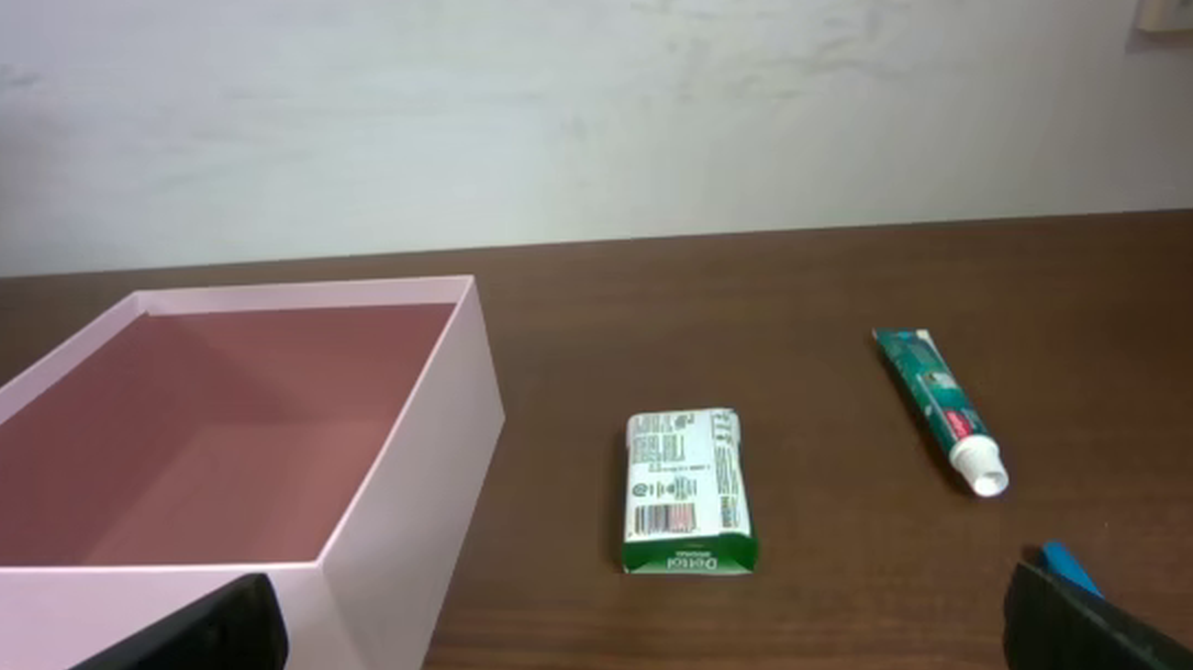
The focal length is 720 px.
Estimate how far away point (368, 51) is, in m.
0.555
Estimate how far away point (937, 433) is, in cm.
35.5
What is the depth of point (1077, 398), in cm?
38.7
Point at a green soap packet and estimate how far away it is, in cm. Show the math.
Position in the image: (686, 537)
Edge pixels: (627, 492), (743, 492)
Span in the image = 743 − 627 = 116 px
True span ≈ 5.1 cm
Depth = focal length × true span / span in the image = 720 × 5.1 / 116 = 31.7 cm
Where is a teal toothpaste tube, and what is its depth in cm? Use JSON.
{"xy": [906, 343], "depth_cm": 42.0}
